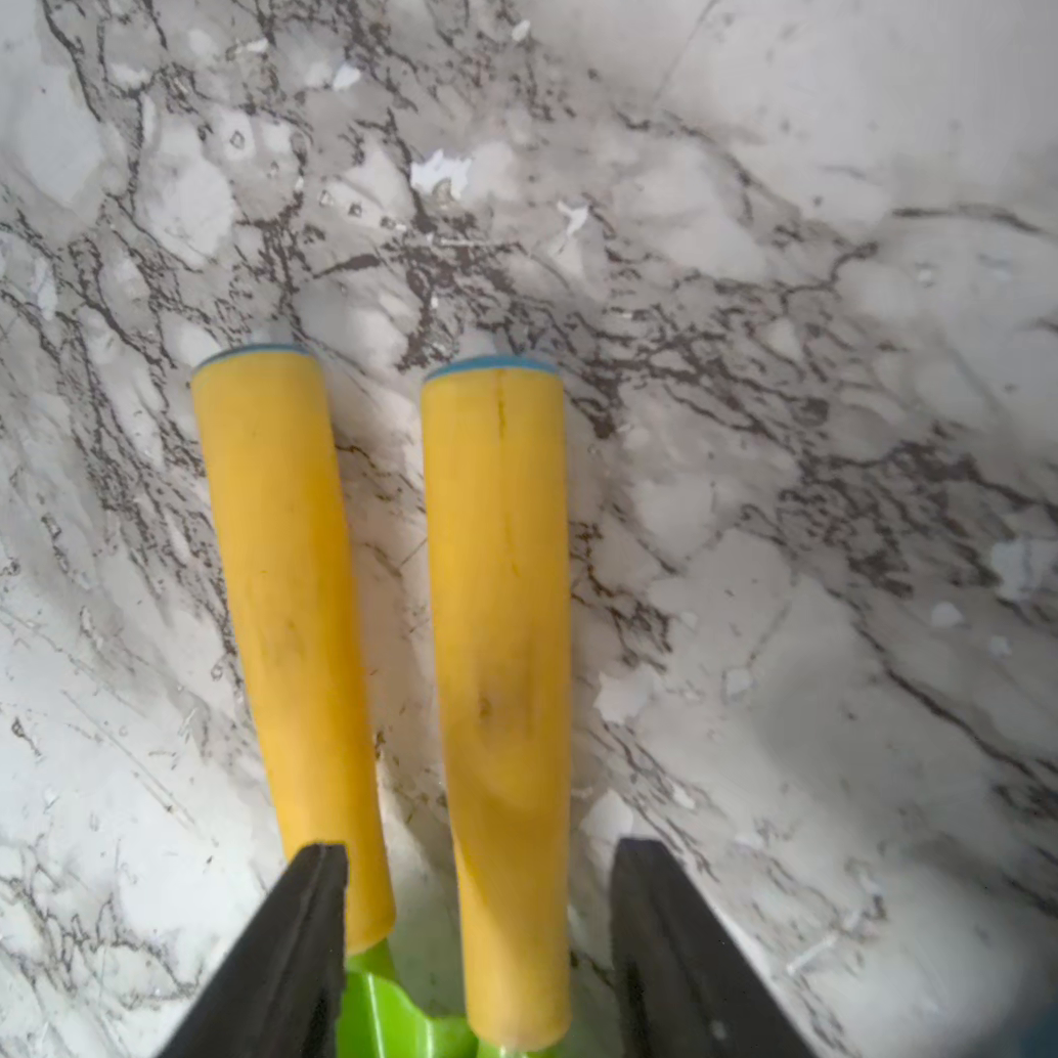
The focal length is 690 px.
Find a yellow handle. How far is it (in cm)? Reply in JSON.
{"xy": [255, 390], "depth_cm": 12.1}
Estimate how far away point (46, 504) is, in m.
0.17
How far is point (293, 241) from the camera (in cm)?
14.6
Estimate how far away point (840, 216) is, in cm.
11.4
